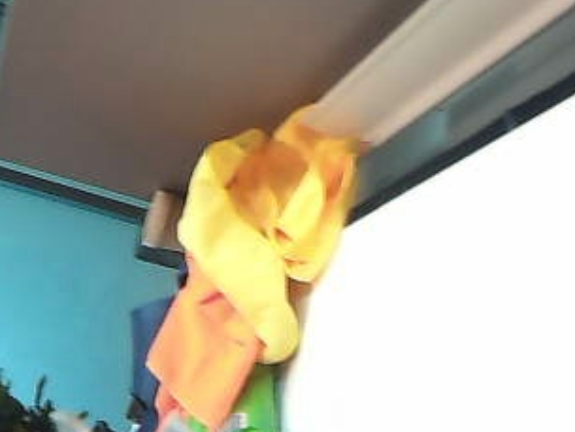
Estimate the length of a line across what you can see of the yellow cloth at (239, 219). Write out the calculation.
True span ≈ 13.8 cm
Edges: (187, 199), (331, 256)
Apparent span = √((331 - 187)² + (256 - 199)²) = 155 px
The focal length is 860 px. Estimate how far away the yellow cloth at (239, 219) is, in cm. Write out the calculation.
Depth = focal length · true span / apparent span = 860 · 13.8 / 155 = 76.6 cm
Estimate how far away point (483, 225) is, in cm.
53.6
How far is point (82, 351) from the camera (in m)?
2.968
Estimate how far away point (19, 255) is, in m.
3.063
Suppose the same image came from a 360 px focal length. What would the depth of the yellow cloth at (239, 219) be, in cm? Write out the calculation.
Depth = focal length · true span / apparent span = 360 · 13.8 / 155 = 32.1 cm
